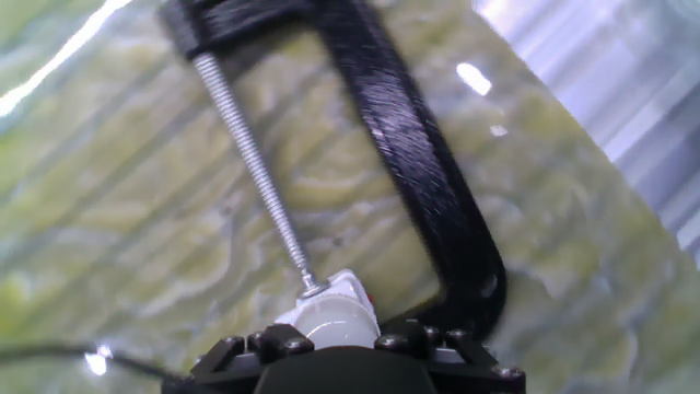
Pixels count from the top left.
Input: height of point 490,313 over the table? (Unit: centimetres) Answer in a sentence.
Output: Its height is 1.6 cm.
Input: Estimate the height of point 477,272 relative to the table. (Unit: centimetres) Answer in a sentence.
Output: Its height is 1.5 cm.
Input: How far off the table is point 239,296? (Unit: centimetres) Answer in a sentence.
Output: Its height is 0.0 cm.
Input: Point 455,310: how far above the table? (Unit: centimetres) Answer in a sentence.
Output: It's 1.6 cm up.
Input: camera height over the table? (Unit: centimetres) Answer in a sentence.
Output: It's 35.1 cm up.
